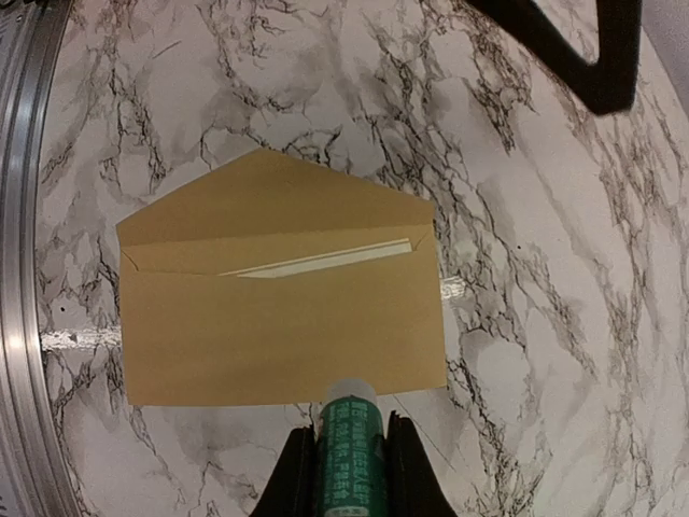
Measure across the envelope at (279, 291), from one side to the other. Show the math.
Actual span ≈ 16.8 cm
Edge pixels: (269, 151), (287, 403)
Span in the image = sqrt((287 - 269)^2 + (403 - 151)^2) = 253 px
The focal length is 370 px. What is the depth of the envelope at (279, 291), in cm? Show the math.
Distance = focal length * actual span / span in the image = 370 * 16.8 / 253 = 24.6 cm
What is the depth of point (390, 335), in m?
0.237
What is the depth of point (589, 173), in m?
0.269
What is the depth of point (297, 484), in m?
0.065
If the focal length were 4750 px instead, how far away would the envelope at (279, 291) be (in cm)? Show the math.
Distance = focal length * actual span / span in the image = 4750 * 16.8 / 253 = 315.4 cm
